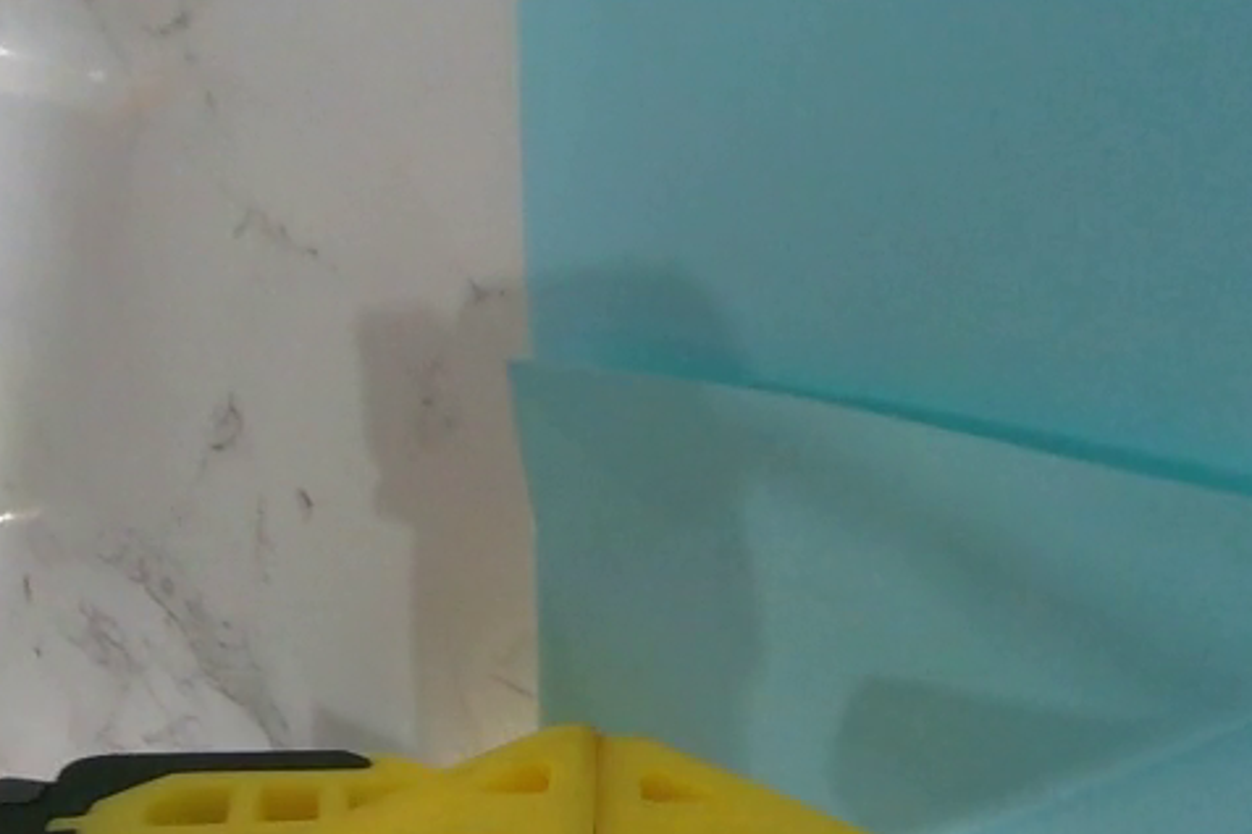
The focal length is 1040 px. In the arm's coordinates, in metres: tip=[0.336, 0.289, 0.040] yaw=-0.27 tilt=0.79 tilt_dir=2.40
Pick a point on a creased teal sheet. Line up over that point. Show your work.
Creased teal sheet: pixel (925, 628)
Where the gripper would land: (765, 698)
Error right in the image: about 0.018 m
Error up in the image: about 0.012 m
Image right, in the arm's axes = (cos(yaw), sin(yaw)) = (cos(-0.27), sin(-0.27)) = (0.964, -0.267)
Image up, in the arm's axes = (-sin(yaw), cos(yaw)) = (0.267, 0.964)
Move = error right * image right + error up * image up = 0.018 * (0.964, -0.267) + 0.012 * (0.267, 0.964) = (0.021, 0.007) m
New position = tip + move = (0.336, 0.289) + (0.021, 0.007) = (0.357, 0.296) m
Distance to move = sqrt(0.021^2 + 0.007^2) = 0.022 m
Already lined up (within 0.02 m)? 0.022 >= 0.02, so no
